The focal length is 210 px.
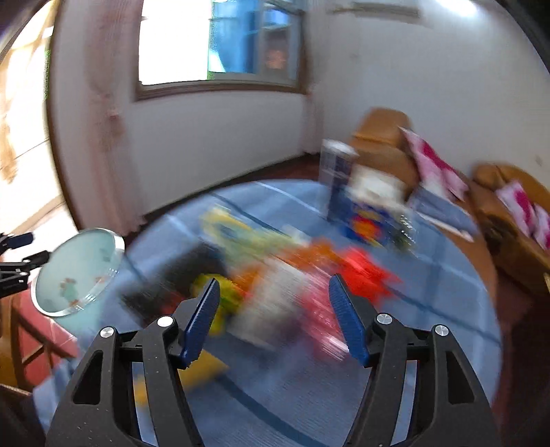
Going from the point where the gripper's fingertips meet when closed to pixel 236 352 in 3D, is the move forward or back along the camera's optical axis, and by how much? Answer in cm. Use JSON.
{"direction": "forward", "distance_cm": 5.0}

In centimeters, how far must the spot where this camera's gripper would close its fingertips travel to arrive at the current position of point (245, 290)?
9.5

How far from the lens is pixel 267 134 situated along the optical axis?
6.299 feet

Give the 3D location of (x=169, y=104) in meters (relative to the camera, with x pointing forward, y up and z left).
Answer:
(1.080, 0.770, 0.650)

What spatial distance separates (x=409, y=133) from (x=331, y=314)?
53.75 inches

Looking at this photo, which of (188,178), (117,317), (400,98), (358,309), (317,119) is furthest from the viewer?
(317,119)

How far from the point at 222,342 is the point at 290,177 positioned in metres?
2.097

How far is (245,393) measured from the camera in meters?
0.144

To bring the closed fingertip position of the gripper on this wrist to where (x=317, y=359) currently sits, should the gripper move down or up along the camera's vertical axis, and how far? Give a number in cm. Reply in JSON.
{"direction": "down", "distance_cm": 9.5}

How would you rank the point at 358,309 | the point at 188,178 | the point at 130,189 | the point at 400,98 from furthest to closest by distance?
the point at 400,98, the point at 188,178, the point at 130,189, the point at 358,309

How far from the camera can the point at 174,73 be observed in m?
1.029

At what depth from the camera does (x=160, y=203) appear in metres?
1.346

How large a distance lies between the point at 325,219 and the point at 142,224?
1176mm

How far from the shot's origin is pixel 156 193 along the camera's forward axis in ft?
4.232

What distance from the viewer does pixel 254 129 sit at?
1.761 meters

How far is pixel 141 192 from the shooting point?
3.893ft

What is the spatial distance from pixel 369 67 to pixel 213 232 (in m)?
2.629

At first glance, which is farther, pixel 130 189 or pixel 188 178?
pixel 188 178

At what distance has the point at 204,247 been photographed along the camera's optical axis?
0.219 m

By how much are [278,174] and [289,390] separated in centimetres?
219.7

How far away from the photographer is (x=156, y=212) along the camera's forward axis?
133.7 cm

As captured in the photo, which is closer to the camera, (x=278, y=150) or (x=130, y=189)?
(x=130, y=189)

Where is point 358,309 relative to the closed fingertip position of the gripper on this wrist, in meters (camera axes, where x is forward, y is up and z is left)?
(-0.048, 0.000, -0.036)

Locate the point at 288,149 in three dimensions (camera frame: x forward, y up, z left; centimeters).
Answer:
(229.2, 85.6, -19.2)

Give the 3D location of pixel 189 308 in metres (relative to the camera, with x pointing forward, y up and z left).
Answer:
(0.083, -0.036, 0.036)

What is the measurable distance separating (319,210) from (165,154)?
122.7 cm

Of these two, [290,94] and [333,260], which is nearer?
[333,260]
